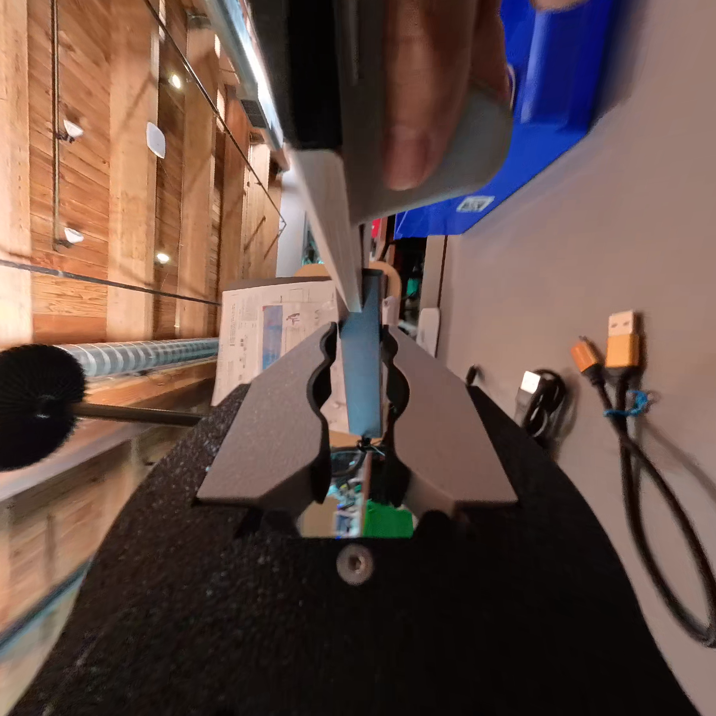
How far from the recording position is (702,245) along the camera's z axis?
134 millimetres

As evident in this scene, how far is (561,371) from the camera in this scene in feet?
0.716

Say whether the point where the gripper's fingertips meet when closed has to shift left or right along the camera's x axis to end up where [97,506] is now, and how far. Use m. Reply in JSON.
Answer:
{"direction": "left", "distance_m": 2.803}

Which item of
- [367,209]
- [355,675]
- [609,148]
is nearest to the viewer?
[355,675]

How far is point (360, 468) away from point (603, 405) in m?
0.545

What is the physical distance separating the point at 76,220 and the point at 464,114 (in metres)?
3.857

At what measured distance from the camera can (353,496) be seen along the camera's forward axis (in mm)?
1222

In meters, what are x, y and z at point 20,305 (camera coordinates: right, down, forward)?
(-2.207, -0.340, 1.963)

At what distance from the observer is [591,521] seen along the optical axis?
0.198 ft

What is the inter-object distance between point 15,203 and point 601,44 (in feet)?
9.786

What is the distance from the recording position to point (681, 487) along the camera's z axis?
0.134 m

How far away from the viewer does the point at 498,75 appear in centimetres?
8.0

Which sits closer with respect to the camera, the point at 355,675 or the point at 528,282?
the point at 355,675

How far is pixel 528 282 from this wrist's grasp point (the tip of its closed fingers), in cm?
20.0

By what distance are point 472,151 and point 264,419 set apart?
0.306 ft

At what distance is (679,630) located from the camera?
13.0 cm

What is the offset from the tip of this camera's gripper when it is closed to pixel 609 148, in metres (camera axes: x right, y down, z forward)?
(0.161, -0.120, 0.039)

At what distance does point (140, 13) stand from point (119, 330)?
308.6 cm

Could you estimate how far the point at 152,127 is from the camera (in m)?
2.974

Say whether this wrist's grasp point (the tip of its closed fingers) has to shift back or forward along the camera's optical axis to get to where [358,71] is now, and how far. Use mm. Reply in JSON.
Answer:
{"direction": "back", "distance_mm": 82}

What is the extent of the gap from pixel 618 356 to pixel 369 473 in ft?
1.813

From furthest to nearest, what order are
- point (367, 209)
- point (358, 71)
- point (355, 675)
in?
point (367, 209) → point (358, 71) → point (355, 675)

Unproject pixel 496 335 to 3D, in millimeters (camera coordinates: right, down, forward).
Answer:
(149, -25, 322)

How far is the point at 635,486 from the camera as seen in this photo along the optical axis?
6.10 inches

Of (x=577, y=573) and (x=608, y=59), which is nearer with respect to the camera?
(x=577, y=573)

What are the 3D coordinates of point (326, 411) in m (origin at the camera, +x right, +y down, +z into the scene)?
(-0.059, 0.101, 0.569)

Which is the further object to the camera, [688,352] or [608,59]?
[608,59]
